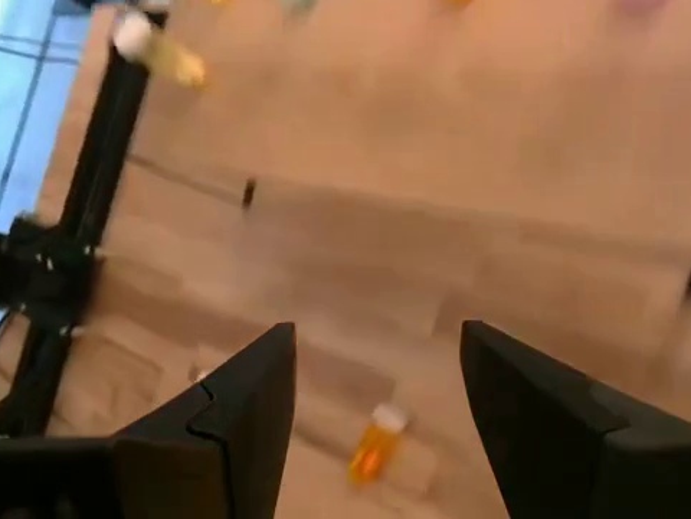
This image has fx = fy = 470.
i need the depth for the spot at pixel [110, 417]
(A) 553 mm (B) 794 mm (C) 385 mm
A
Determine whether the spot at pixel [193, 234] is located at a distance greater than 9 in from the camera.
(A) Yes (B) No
A
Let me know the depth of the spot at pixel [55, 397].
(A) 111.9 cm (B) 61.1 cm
B
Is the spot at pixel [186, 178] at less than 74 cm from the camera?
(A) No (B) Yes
B
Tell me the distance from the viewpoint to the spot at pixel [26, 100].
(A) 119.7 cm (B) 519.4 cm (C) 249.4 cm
C
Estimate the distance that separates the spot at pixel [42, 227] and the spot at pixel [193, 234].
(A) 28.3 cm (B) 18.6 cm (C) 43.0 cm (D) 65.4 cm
A
